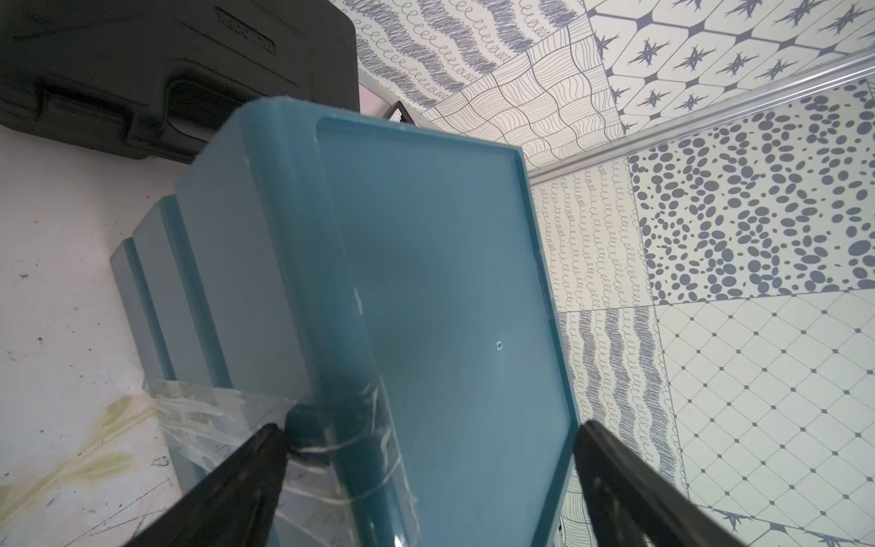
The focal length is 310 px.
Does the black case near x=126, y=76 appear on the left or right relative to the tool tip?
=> left
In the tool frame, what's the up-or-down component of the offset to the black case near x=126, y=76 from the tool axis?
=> up by 0.100 m
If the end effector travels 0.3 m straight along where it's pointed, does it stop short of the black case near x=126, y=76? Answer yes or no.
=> no
